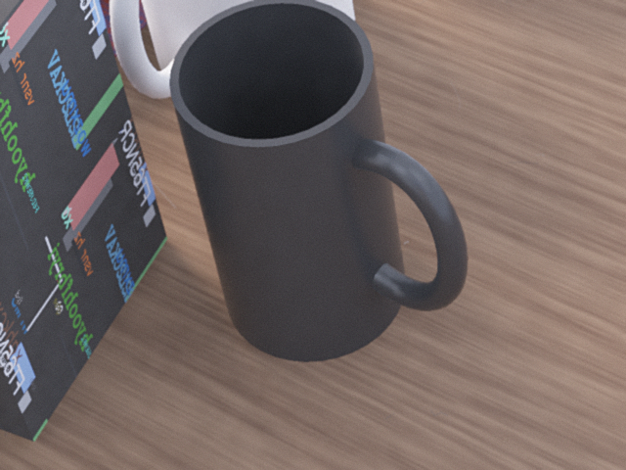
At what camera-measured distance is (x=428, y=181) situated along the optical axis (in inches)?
24.40

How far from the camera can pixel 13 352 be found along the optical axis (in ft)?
2.16

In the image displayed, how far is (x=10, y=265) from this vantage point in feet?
2.10

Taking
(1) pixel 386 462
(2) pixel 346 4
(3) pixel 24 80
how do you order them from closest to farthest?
1. (3) pixel 24 80
2. (1) pixel 386 462
3. (2) pixel 346 4

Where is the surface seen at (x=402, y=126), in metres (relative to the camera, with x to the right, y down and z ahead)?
(0.034, -0.041, 0.761)

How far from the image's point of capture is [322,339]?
687mm

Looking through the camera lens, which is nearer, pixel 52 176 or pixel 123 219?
pixel 52 176

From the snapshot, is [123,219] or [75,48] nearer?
[75,48]

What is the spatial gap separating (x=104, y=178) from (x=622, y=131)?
198 millimetres

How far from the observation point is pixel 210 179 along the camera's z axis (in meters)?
0.64

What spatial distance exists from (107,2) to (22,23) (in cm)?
21.9

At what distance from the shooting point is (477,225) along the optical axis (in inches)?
28.57

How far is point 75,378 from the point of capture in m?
0.70

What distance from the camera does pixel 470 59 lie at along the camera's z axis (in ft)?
2.55

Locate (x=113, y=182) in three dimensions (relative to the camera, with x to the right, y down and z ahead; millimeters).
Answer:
(-69, -18, 689)

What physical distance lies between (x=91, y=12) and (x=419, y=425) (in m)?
0.18

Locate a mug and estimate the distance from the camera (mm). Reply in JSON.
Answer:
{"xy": [308, 188], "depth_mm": 626}

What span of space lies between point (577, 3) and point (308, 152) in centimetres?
21.6
